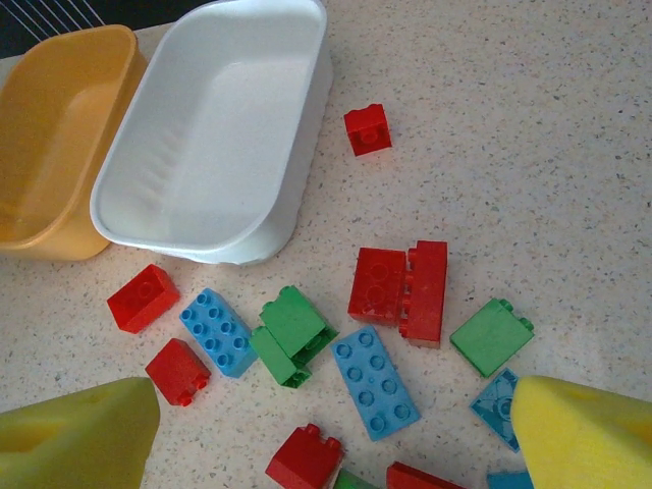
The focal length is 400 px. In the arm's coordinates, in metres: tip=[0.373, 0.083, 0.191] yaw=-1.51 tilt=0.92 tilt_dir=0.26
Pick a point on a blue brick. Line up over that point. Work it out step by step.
Blue brick: pixel (385, 406)
Spot straight below the gripper: (402, 419)
Gap right in the picture ≈ -0.010 m
Gap up in the picture ≈ 0.007 m
Picture right, in the arm's axes = (cos(yaw), sin(yaw)) = (cos(-1.51), sin(-1.51)) = (0.061, -0.998)
Picture up, in the arm's axes = (-sin(yaw), cos(yaw)) = (0.998, 0.061)
Move = gap right · picture right + gap up · picture up = -0.010 · (0.061, -0.998) + 0.007 · (0.998, 0.061) = (0.006, 0.010) m
New position = tip + move = (0.373, 0.083) + (0.006, 0.010) = (0.379, 0.093) m
Distance to move = √(0.006² + 0.010²) = 0.012 m
Lined up already (within 0.02 m)? 0.012 < 0.02, so yes
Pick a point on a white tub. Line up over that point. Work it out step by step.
White tub: pixel (200, 182)
Spot straight below the gripper: (402, 419)
Gap right in the picture ≈ -0.171 m
Gap up in the picture ≈ 0.206 m
Picture right, in the arm's axes = (cos(yaw), sin(yaw)) = (cos(-1.51), sin(-1.51)) = (0.061, -0.998)
Picture up, in the arm's axes = (-sin(yaw), cos(yaw)) = (0.998, 0.061)
Move = gap right · picture right + gap up · picture up = -0.171 · (0.061, -0.998) + 0.206 · (0.998, 0.061) = (0.195, 0.183) m
New position = tip + move = (0.373, 0.083) + (0.195, 0.183) = (0.568, 0.266) m
Distance to move = √(0.195² + 0.183²) = 0.267 m
Lined up already (within 0.02 m)? 0.267 ≥ 0.02, so no
